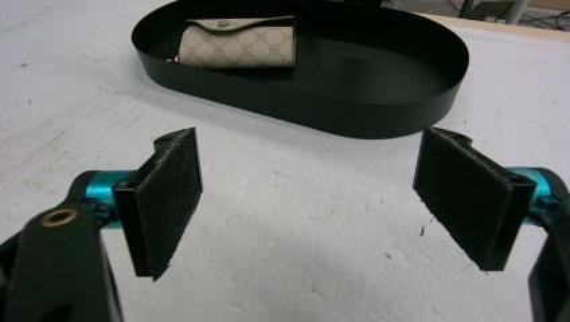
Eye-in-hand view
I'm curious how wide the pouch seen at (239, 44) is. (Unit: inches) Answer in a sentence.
The estimated width of the pouch seen at (239, 44) is 1.6 in.
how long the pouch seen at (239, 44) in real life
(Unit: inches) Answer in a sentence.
A ruler laid along the pouch seen at (239, 44) would read about 3.9 in.
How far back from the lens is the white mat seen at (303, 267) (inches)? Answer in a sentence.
Seen from the camera, the white mat seen at (303, 267) lies at a depth of 5.5 in.
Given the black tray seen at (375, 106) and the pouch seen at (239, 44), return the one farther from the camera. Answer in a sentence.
As for the black tray seen at (375, 106) and the pouch seen at (239, 44), the farther away is the pouch.
